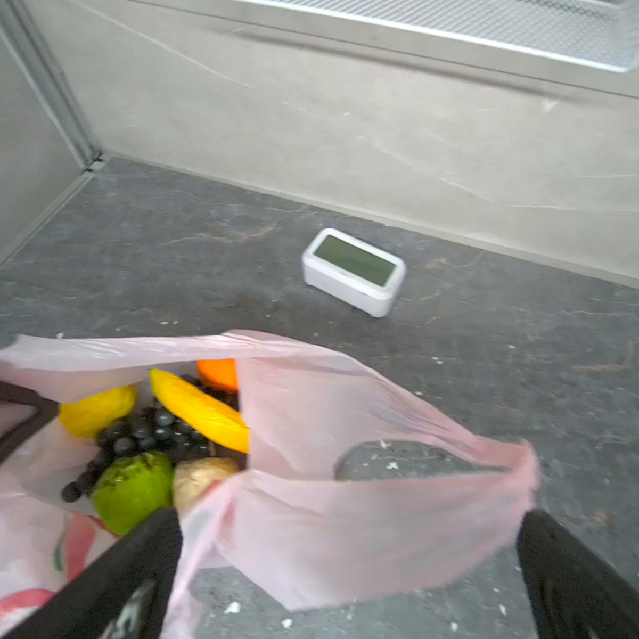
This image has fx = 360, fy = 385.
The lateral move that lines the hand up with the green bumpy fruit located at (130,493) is 19 cm left.
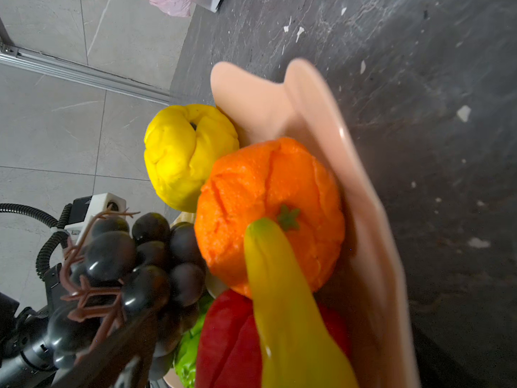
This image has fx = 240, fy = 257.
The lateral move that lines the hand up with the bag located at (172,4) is 12 cm left.
